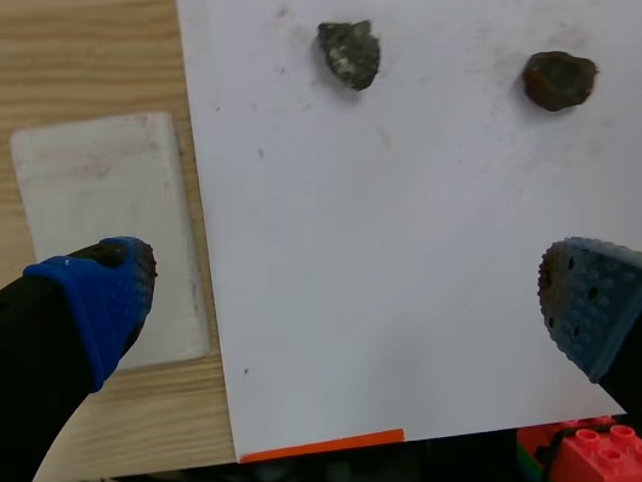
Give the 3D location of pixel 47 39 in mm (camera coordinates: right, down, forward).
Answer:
(-109, -81, 190)

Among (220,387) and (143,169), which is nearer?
(143,169)

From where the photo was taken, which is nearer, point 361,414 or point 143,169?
point 143,169

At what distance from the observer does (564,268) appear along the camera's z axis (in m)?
0.10

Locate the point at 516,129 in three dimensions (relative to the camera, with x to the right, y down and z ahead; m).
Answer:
(0.084, -0.048, 0.208)

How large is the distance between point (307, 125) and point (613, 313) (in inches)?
5.65

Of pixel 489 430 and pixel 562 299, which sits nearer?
pixel 562 299

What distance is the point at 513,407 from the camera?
220 mm

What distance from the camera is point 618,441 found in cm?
20.8

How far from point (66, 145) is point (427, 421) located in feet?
0.64

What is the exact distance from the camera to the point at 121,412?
0.21 m

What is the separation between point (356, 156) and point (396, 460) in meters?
0.14

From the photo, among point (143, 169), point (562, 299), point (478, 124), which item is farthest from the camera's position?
point (478, 124)

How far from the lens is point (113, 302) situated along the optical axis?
92mm

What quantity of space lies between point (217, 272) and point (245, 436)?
7.6 centimetres

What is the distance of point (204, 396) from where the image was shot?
0.21m

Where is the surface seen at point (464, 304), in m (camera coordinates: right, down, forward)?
(0.064, 0.028, 0.214)

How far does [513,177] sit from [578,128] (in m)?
0.04

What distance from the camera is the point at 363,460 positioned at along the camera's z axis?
0.22 meters

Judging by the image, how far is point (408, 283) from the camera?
0.21 metres

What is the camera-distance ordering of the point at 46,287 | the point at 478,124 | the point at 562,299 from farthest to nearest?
the point at 478,124, the point at 562,299, the point at 46,287

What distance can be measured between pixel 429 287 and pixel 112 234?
135mm

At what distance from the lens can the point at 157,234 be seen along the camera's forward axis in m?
0.19
